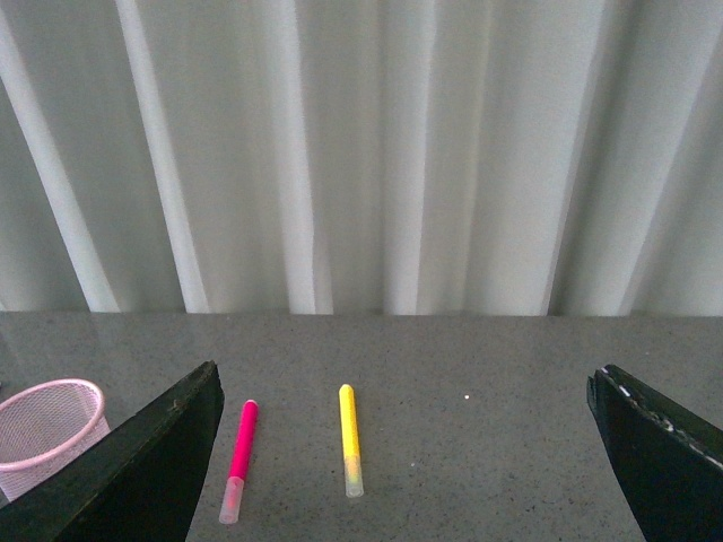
Was the camera aimed too far right to have the pink pen at [242, 452] centred?
=> yes
Placing a thin print of this photo face up on a lightbox and looking down, which side would the pink pen at [242, 452] appear on: left or right?
=> left
